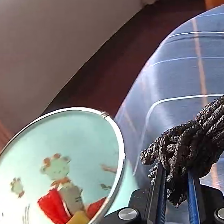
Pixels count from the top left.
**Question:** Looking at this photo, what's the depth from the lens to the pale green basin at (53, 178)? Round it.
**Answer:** about 0.4 metres

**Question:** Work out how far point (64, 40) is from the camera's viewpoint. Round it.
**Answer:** about 1.5 metres

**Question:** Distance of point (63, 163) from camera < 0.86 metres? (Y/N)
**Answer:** Y

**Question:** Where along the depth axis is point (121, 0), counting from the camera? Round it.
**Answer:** about 2.0 metres

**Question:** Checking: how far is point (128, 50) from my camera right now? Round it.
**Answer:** about 1.9 metres

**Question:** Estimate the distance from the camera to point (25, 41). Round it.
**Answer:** about 1.2 metres

